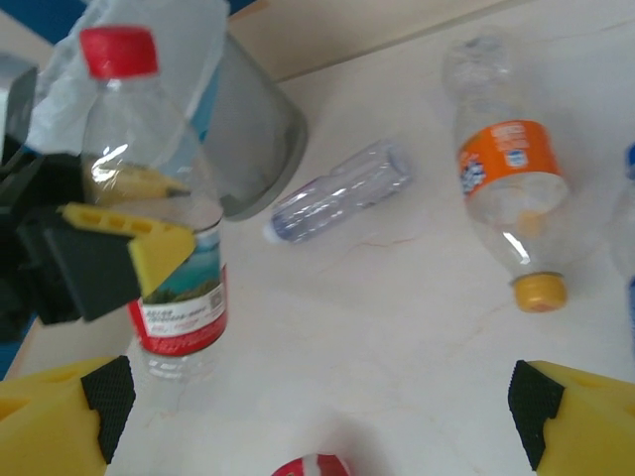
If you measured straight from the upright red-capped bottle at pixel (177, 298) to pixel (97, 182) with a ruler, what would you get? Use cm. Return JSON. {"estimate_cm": 8}
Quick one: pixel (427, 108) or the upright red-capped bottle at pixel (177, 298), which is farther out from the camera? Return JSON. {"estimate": "pixel (427, 108)"}
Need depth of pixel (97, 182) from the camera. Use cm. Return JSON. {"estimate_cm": 20}
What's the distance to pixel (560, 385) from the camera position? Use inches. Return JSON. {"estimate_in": 3}
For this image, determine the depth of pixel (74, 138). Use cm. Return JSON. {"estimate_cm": 40}
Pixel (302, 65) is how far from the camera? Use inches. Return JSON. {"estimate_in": 26}
